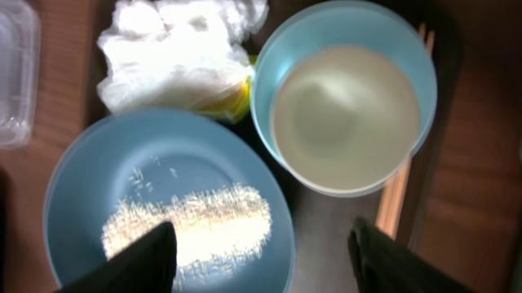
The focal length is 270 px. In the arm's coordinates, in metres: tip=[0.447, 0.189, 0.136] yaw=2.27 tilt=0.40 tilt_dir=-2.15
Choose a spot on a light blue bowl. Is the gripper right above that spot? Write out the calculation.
Light blue bowl: at (336, 23)
Going straight down, the gripper lands at: (275, 188)
Error right in the image ≈ 0.040 m
Error up in the image ≈ 0.111 m
Image right, in the arm's axes = (cos(yaw), sin(yaw)) = (cos(2.27), sin(2.27)) = (-0.644, 0.765)
Image up, in the arm's axes = (-sin(yaw), cos(yaw)) = (-0.765, -0.644)
Move = error right · image right + error up · image up = 0.040 · (-0.644, 0.765) + 0.111 · (-0.765, -0.644) = (-0.111, -0.041) m
Target = tip + move = (0.447, 0.189) + (-0.111, -0.041) = (0.336, 0.148) m
Distance to move = √((-0.111)² + (-0.041)²) = 0.118 m
Lined up (within 0.02 m)? 0.118 ≥ 0.02, so no
